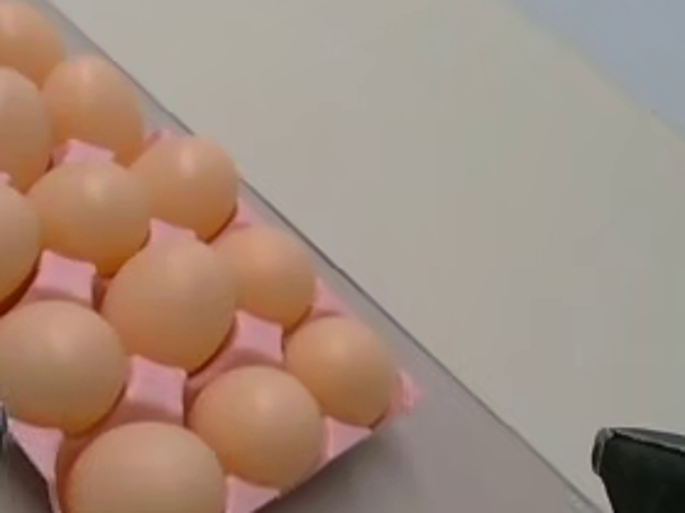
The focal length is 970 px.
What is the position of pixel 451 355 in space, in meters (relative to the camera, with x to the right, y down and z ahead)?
(0.044, 0.041, 0.401)

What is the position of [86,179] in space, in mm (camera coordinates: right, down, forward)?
(-82, -25, 309)

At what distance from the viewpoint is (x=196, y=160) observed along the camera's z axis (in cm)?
34.8

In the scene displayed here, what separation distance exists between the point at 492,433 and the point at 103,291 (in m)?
0.162

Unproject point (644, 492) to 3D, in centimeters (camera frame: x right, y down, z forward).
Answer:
(2.9, 2.3, 9.5)

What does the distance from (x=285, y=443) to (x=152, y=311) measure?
0.057 meters

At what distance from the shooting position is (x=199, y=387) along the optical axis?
0.291m

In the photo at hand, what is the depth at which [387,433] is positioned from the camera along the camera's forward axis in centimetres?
35.2

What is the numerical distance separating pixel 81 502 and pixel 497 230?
30.5cm

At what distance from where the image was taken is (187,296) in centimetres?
29.1

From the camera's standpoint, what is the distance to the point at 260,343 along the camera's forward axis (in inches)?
12.13

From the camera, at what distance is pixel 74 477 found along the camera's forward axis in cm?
24.7

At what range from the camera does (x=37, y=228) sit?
0.293 metres

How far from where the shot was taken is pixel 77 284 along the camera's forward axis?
291 millimetres

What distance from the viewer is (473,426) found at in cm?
37.2

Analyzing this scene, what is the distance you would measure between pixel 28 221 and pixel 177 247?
1.82 inches
